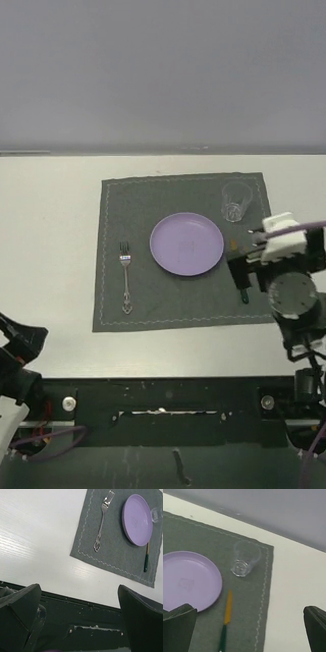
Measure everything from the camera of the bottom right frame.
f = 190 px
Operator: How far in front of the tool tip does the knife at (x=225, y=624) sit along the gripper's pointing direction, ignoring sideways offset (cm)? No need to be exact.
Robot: 17 cm
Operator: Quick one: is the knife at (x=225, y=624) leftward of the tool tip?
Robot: yes
